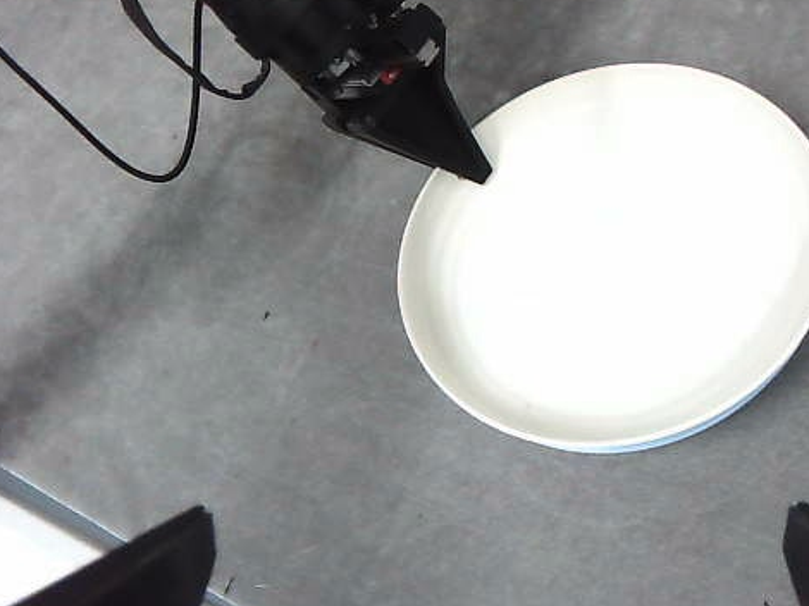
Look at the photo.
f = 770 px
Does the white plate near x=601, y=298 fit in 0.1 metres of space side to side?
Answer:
no
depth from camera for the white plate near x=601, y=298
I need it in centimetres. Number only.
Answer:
39.2
